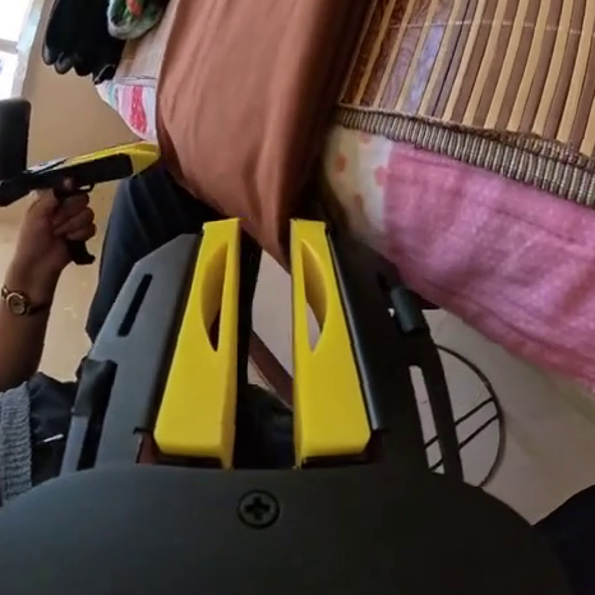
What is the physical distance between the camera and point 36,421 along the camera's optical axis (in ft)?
0.70

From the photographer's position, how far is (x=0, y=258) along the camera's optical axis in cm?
100.2

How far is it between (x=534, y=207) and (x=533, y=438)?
65.5 centimetres

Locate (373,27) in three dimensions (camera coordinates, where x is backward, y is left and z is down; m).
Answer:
(-0.118, -0.034, -0.107)

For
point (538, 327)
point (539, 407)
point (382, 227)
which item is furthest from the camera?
point (539, 407)

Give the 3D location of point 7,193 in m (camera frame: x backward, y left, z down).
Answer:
(-0.262, 0.276, -0.089)

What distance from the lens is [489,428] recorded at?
621mm

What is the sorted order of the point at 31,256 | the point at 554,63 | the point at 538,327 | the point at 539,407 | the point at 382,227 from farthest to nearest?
the point at 539,407 → the point at 31,256 → the point at 382,227 → the point at 538,327 → the point at 554,63

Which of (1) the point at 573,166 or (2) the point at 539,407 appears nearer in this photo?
(1) the point at 573,166

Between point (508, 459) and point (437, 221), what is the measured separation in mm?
671

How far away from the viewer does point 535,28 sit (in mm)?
71

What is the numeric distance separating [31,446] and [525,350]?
28.1 cm

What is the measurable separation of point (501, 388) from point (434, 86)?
25.68 inches

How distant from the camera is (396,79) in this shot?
0.11 metres

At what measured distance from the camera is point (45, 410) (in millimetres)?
228

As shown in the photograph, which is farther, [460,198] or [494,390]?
[494,390]

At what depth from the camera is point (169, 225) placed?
363 millimetres

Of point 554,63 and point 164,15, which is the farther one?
point 164,15

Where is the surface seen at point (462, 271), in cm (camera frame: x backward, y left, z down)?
(-11.5, -5.6, -0.7)

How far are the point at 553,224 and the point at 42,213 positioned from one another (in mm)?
387

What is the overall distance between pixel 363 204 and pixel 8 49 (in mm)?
1627

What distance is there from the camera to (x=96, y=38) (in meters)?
0.51

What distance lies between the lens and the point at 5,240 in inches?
43.33
